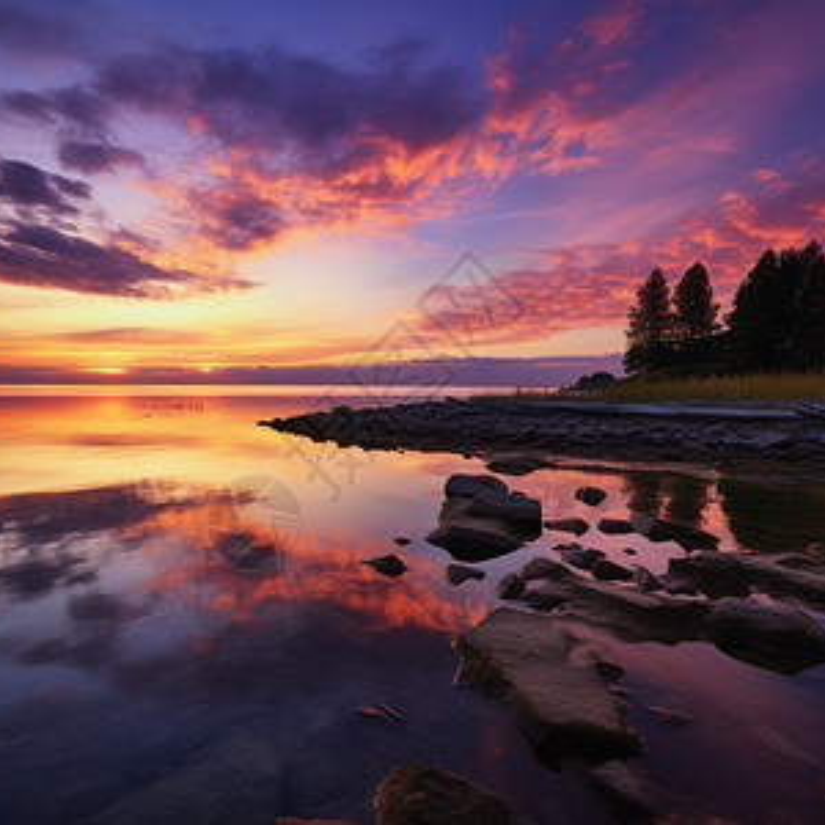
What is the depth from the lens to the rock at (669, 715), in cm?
289.5
